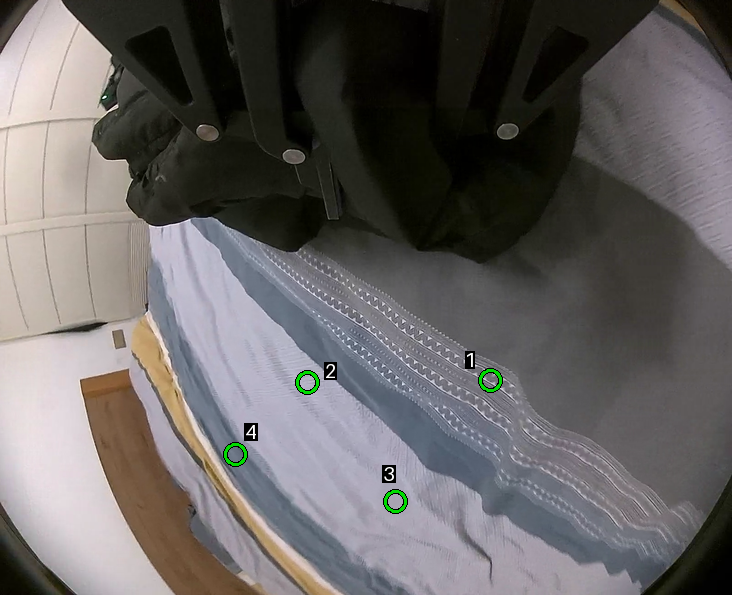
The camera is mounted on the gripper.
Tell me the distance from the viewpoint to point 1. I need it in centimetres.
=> 16.5
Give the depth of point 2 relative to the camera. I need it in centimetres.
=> 28.6
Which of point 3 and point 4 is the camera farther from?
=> point 4
